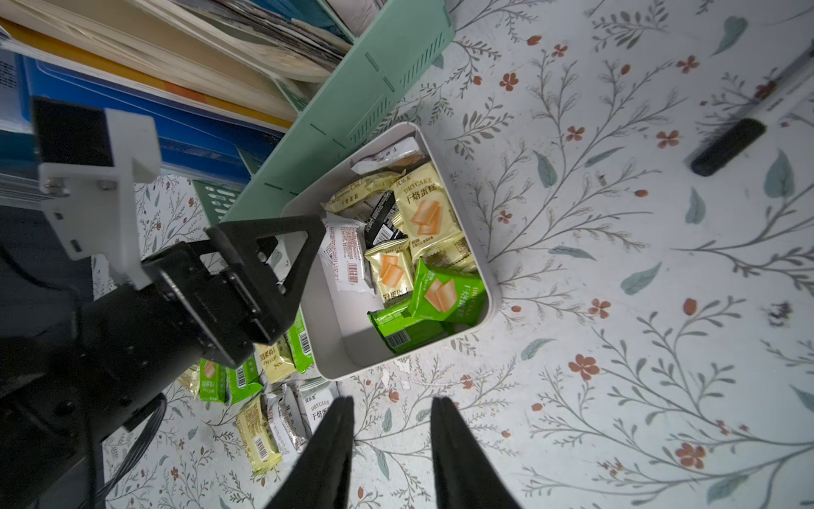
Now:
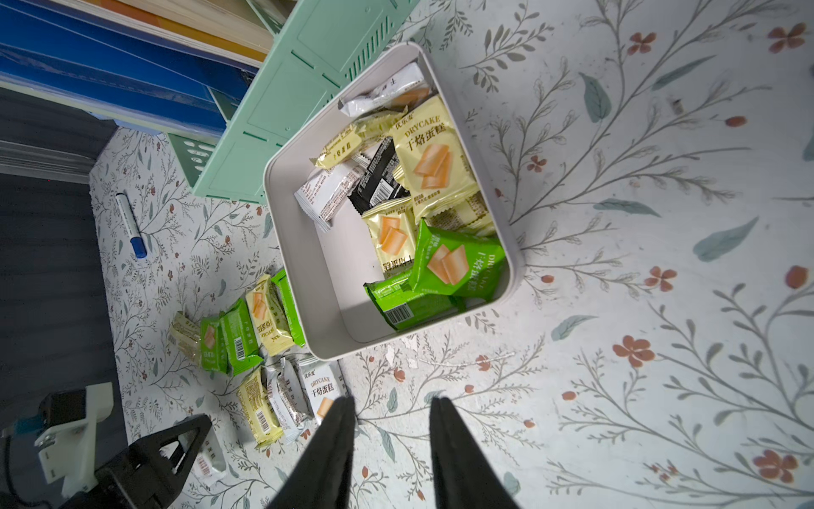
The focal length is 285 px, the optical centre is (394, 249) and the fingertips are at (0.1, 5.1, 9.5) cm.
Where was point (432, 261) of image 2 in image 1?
[428, 292]
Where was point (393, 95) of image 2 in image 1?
[394, 159]
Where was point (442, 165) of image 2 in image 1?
[434, 216]
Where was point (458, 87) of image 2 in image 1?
[443, 154]
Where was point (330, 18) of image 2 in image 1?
[343, 99]
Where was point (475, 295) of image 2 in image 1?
[461, 321]
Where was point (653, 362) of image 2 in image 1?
[599, 375]
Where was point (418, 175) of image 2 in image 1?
[415, 224]
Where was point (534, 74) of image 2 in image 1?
[501, 149]
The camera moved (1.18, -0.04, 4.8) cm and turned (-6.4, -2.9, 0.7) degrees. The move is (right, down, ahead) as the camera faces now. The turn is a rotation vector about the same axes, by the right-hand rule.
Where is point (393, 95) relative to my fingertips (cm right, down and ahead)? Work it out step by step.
Match in image 1: (394, 159)
Lens distortion: small, but non-square pixels can throw off triangulation
Depth by eye ≈ 21.8 cm
Right of the camera ≈ -0.1 cm
Down from the camera ≈ -11.0 cm
Offset = (right, down, depth) − fingertips = (-0.1, -11.0, 21.8) − (0.1, 5.1, 9.5) = (-0.2, -16.1, 12.3) cm
Would the fingertips close on that exact spot? no
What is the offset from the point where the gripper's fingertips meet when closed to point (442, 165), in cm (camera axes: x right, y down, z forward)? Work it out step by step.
Match in image 1: (434, 216)
Lens distortion: small, but non-square pixels can throw off triangulation
Depth by eye ≈ 20.1 cm
Right of the camera ≈ 3.4 cm
Down from the camera ≈ -5.5 cm
Offset = (right, down, depth) − fingertips = (3.4, -5.5, 20.1) − (0.1, 5.1, 9.5) = (3.3, -10.6, 10.6) cm
Would the fingertips close on that exact spot? no
